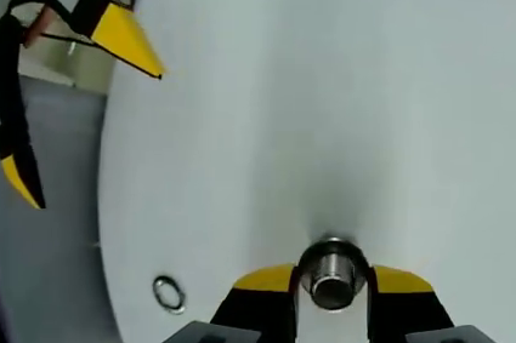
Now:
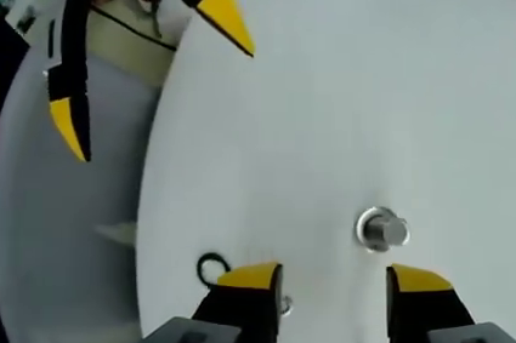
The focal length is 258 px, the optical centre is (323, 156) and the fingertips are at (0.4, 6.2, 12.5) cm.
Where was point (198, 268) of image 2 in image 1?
[154, 290]
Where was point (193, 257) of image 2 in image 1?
[150, 279]
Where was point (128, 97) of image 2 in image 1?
[76, 114]
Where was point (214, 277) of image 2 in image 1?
[171, 300]
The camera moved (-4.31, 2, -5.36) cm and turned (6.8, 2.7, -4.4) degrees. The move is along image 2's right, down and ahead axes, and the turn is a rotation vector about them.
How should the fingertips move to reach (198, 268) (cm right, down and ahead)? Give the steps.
Same point in image 1: (154, 290)
Lens distortion: too large to triangulate
Depth ≈ 19.2 cm
Right of the camera ≈ -11.0 cm
Down from the camera ≈ 9.9 cm
From the fingertips = (right, down, depth) - fingertips = (-11.0, 9.9, 19.2) - (0.4, 6.2, 12.5) = (-11.4, 3.7, 6.7) cm
Would closing now pinch that exact spot? no
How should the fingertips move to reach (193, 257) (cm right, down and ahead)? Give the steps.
Same point in image 1: (150, 279)
Lens distortion: too large to triangulate
Depth ≈ 19.5 cm
Right of the camera ≈ -11.5 cm
Down from the camera ≈ 9.0 cm
From the fingertips = (right, down, depth) - fingertips = (-11.5, 9.0, 19.5) - (0.4, 6.2, 12.5) = (-11.9, 2.8, 7.0) cm
Would closing now pinch that exact spot? no
